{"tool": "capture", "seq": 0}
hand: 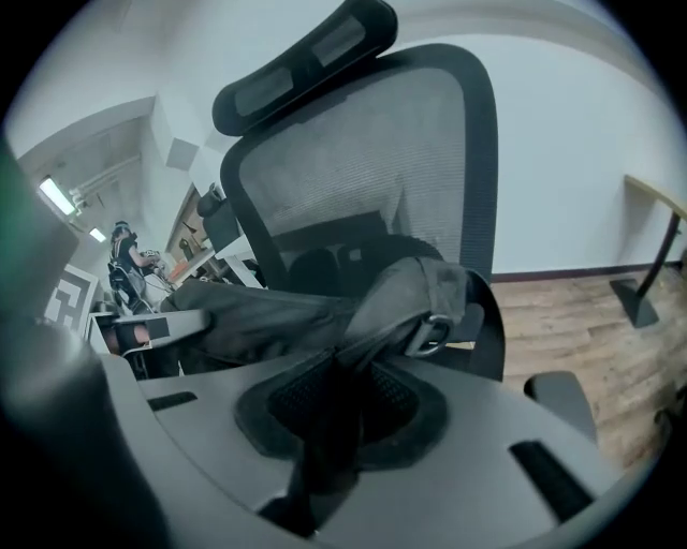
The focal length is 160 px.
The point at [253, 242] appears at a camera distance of thirty-four centimetres.
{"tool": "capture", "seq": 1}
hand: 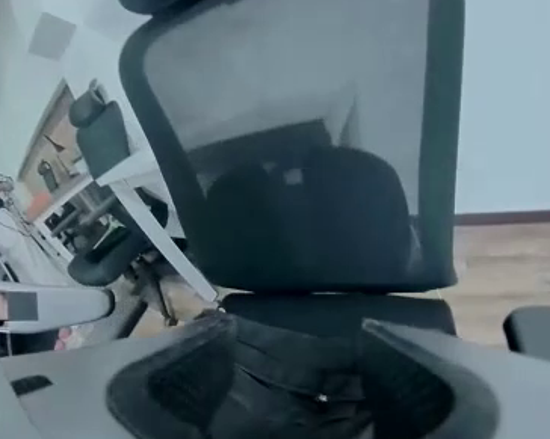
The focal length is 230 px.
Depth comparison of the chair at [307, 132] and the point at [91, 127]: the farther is the point at [91, 127].
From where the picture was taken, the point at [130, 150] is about ninety-six centimetres away.
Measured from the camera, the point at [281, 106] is twenty-eight centimetres away.
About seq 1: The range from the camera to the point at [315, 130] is twenty-eight centimetres.
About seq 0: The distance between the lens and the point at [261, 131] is twenty-four centimetres.
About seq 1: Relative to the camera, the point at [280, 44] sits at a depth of twenty-five centimetres.
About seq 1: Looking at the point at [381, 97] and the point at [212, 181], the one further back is the point at [212, 181].
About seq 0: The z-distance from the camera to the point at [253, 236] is thirty-four centimetres.
